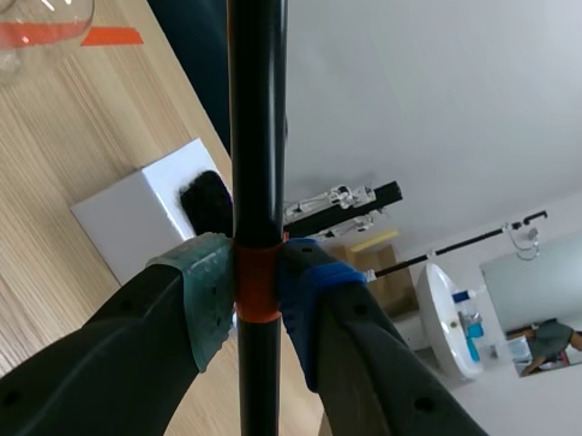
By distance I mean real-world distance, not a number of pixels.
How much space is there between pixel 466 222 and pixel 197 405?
7.658 feet

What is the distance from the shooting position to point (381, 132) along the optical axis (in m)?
1.84

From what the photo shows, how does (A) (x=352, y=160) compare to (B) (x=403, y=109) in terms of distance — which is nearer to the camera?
(B) (x=403, y=109)

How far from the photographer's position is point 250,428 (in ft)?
0.46

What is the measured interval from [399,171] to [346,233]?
1.517 ft

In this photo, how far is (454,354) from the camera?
2069 millimetres

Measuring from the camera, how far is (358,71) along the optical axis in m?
1.59

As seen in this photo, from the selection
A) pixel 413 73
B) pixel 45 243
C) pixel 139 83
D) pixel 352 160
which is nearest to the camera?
pixel 45 243

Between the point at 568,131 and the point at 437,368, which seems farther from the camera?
the point at 437,368

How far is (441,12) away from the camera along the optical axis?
1437mm

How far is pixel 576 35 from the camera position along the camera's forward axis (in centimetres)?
155.4

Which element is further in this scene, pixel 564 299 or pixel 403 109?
pixel 564 299

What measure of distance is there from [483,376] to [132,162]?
226.8 centimetres

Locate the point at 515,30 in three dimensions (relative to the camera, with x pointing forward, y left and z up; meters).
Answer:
(1.511, -0.721, 0.602)

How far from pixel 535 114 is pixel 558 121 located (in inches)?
5.45

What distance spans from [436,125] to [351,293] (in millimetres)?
1867

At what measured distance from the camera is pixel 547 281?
2.35 metres

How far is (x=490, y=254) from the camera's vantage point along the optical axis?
2502mm

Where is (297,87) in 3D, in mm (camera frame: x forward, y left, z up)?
(1627, -21, 445)

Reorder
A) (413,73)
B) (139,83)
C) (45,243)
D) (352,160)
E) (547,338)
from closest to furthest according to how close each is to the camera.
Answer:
(45,243)
(139,83)
(413,73)
(352,160)
(547,338)

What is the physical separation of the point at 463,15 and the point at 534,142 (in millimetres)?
807

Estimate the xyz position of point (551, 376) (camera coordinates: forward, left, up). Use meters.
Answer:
(2.140, -1.229, -0.748)

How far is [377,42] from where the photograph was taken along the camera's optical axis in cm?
150.6
